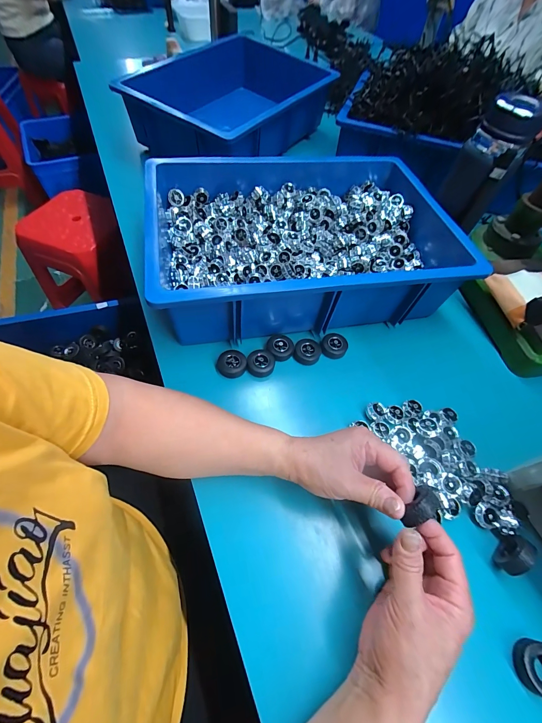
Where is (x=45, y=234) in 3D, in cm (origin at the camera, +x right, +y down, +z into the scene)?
(-71.2, -40.3, 94.9)

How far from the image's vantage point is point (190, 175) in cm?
51.6

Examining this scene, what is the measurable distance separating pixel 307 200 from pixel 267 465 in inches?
17.89

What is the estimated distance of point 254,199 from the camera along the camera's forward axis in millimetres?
541

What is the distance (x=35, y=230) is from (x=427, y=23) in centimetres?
146.1

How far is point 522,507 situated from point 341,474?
9.65 inches

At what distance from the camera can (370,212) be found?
548 millimetres

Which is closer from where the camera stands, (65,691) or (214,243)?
(65,691)

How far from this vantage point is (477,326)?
1.737ft

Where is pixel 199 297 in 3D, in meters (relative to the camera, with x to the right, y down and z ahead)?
(-0.078, -0.071, 0.329)

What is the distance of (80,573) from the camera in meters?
0.200

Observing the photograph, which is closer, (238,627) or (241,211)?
(238,627)

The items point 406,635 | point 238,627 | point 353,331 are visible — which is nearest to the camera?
point 406,635

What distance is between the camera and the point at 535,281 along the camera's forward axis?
485 millimetres

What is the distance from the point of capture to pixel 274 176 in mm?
554

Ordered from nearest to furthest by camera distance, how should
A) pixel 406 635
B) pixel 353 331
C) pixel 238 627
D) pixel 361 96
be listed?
pixel 406 635
pixel 238 627
pixel 353 331
pixel 361 96

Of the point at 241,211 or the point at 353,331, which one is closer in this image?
the point at 353,331

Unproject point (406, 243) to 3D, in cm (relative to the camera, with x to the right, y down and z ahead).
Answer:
(23.7, -20.5, 52.4)

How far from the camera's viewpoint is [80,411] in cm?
25.7

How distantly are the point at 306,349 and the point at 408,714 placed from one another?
342 millimetres

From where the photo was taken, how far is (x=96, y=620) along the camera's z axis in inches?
7.94

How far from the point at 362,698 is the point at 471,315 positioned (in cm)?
53.3

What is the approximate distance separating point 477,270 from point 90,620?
1.788 ft
